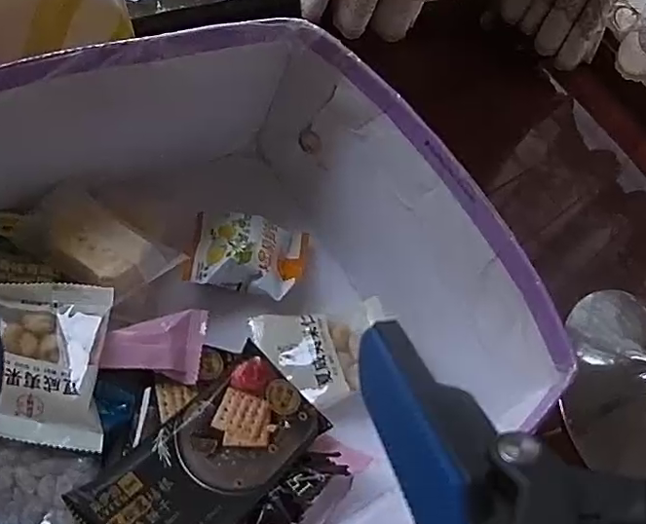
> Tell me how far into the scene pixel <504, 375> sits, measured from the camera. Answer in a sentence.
That's 30.1 cm.
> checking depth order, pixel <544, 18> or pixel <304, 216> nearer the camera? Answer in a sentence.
It looks like pixel <304, 216> is nearer.
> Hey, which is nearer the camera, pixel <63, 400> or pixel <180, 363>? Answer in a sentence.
Pixel <63, 400> is closest.
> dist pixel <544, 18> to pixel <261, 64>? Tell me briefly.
About 136.1 cm, straight-line.
